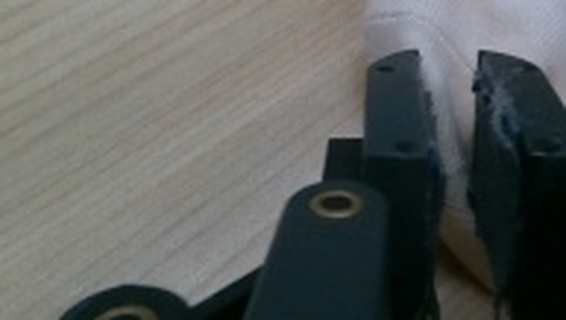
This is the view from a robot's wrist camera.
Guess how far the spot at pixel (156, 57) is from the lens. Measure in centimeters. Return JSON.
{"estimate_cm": 13.0}
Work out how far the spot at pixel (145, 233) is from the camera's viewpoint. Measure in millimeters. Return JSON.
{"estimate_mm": 114}
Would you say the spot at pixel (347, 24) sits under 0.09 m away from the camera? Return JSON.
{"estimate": false}
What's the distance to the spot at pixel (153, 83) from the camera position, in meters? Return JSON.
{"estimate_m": 0.128}
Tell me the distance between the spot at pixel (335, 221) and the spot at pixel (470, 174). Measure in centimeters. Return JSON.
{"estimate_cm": 3.1}
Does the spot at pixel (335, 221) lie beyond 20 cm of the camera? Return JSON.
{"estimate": false}
